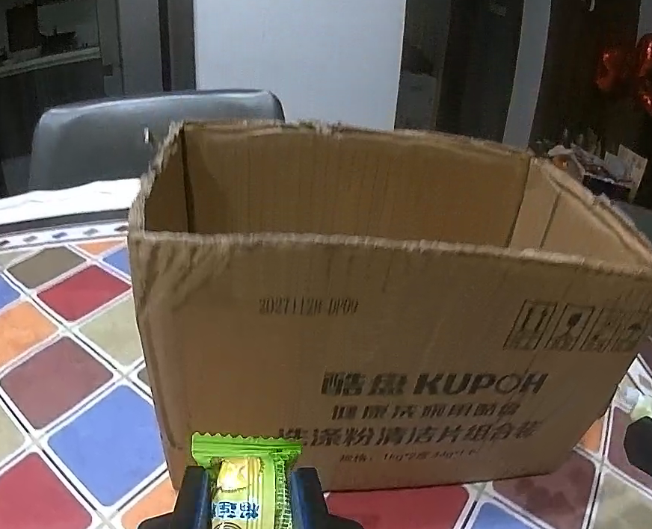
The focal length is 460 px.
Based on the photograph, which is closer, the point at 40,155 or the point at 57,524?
the point at 57,524

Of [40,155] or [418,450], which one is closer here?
[418,450]

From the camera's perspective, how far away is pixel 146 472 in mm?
215

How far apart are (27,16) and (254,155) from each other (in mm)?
3747

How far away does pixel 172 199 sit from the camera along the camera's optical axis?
21.5cm

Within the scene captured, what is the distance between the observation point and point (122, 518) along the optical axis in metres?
0.189

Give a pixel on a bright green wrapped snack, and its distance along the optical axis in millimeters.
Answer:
(244, 518), 96 millimeters

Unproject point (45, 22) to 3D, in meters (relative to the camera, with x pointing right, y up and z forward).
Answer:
(-1.963, 2.008, 2.701)

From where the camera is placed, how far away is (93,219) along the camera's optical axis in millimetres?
475

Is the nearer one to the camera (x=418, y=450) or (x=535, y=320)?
(x=535, y=320)

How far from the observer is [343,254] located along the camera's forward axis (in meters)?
0.140

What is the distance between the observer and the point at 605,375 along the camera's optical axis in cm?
19.0

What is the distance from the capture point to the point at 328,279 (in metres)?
0.144

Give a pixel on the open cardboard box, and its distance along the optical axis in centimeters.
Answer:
(375,335), 15.9 centimeters

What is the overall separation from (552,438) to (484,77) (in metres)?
3.040

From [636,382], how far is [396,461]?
27.5cm

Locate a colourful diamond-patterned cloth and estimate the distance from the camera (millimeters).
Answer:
(16, 500), 183 millimeters

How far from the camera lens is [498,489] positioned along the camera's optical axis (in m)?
0.232

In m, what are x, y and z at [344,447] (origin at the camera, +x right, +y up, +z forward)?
(0.010, -0.081, 0.195)

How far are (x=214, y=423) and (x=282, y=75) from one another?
123.7 cm
